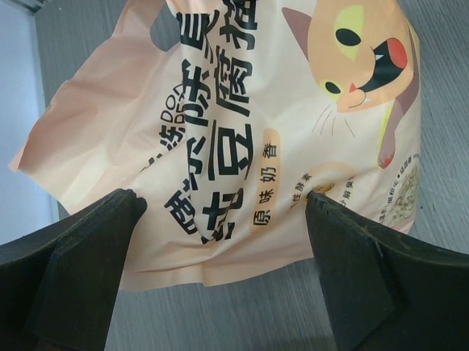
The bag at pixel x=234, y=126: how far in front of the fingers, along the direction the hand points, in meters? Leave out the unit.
0.017
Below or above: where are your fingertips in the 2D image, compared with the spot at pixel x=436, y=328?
above
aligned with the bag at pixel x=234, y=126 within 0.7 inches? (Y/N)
N
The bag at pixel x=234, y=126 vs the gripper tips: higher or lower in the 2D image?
higher
